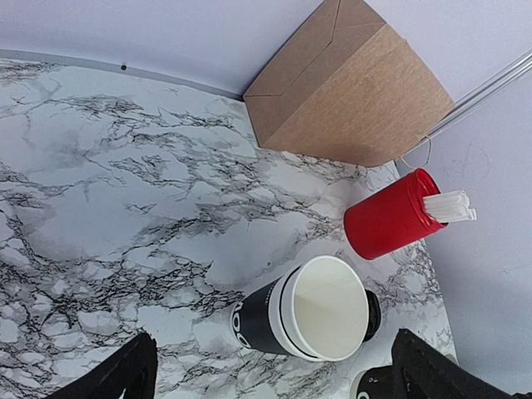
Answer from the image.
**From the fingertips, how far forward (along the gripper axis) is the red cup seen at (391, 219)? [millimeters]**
roughly 295 millimeters

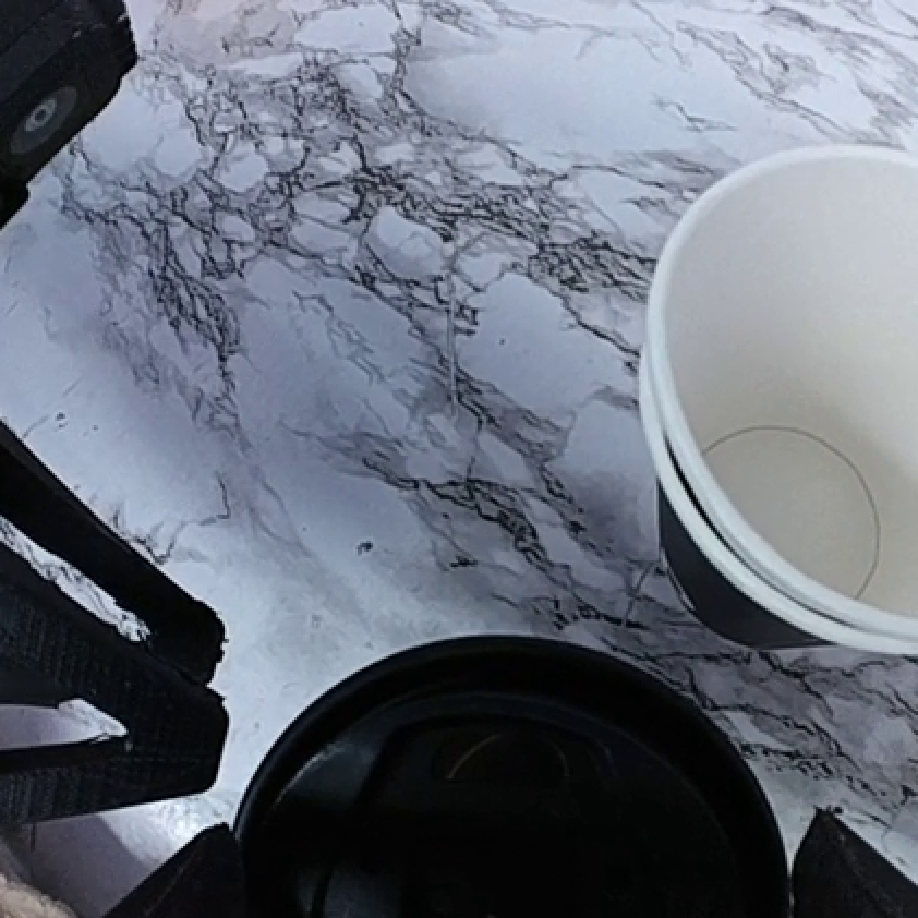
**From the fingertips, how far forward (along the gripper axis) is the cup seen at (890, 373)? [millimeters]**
roughly 94 millimeters

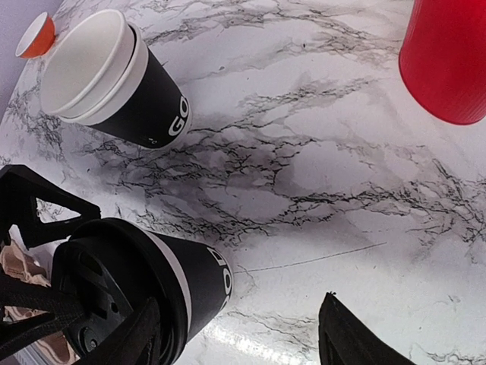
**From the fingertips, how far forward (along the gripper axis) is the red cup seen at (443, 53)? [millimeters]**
roughly 85 millimeters

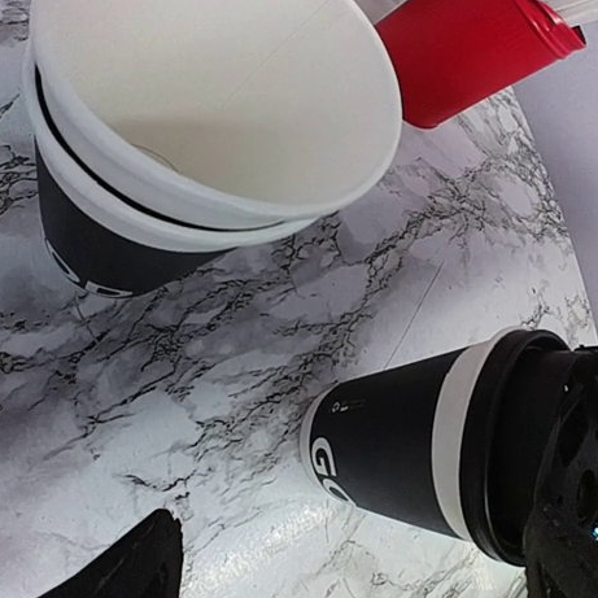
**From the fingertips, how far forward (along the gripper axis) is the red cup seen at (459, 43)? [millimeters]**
roughly 253 millimeters

